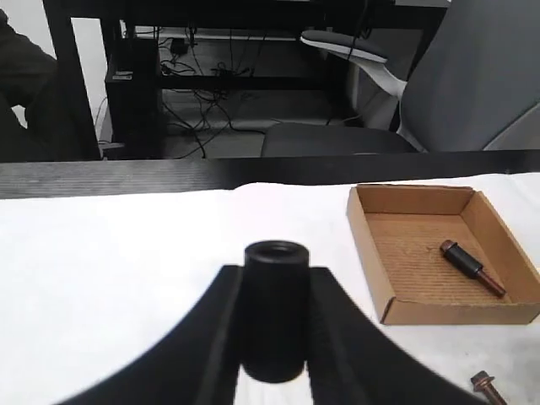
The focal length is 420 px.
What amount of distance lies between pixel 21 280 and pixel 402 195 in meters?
0.398

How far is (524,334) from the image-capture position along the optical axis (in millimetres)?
387

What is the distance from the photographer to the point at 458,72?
0.968 m

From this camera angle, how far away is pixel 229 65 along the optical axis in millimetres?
2263

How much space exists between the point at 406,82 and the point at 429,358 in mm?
967

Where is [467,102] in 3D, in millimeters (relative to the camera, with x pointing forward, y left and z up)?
(918, -431, 179)

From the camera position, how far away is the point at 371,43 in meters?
1.165

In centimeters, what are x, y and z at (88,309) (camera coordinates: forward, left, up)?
(36.4, 15.8, -10.8)

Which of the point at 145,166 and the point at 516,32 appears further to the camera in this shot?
the point at 516,32

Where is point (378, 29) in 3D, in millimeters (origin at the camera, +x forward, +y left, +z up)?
(1276, -327, 470)

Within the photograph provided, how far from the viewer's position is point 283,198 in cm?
49.6

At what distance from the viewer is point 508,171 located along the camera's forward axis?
0.597m

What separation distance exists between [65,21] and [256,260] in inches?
46.67

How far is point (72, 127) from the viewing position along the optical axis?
1.245 m

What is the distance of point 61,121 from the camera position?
1.216m

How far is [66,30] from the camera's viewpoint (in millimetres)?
1086

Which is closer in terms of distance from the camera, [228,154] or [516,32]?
[516,32]

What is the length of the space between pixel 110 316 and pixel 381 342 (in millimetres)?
334

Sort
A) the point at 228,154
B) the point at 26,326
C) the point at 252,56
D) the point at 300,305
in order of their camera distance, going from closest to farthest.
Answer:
1. the point at 300,305
2. the point at 26,326
3. the point at 228,154
4. the point at 252,56

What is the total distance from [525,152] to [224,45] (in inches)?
83.81

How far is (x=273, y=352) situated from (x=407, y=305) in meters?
0.289

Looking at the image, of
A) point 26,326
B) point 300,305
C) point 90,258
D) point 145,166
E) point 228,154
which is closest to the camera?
point 300,305

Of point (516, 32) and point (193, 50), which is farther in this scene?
point (193, 50)
